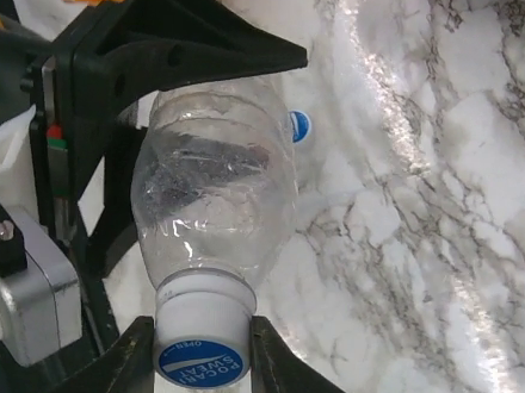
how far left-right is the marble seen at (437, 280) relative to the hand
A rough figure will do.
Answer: right by 17 centimetres
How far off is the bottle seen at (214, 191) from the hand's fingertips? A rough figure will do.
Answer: 5 centimetres
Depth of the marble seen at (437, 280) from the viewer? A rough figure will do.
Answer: 35 centimetres
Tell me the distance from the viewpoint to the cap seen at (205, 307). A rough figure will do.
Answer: 13 centimetres
